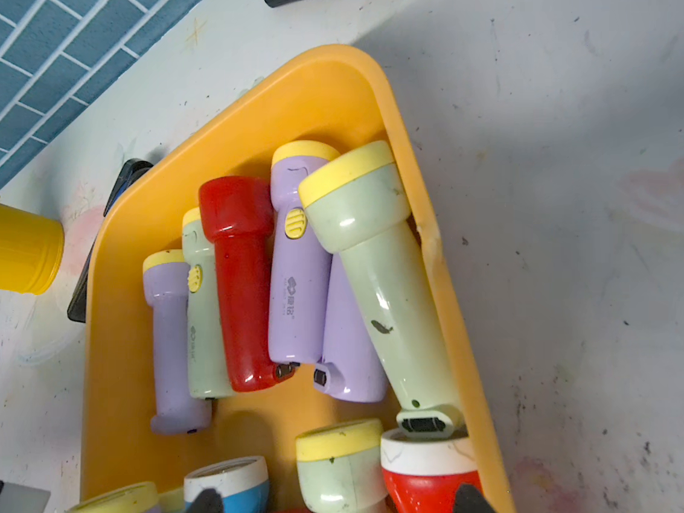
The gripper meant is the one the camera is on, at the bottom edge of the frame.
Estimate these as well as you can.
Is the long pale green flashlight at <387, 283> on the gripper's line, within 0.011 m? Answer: no
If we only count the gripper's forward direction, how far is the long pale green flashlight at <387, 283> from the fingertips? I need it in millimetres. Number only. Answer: 94
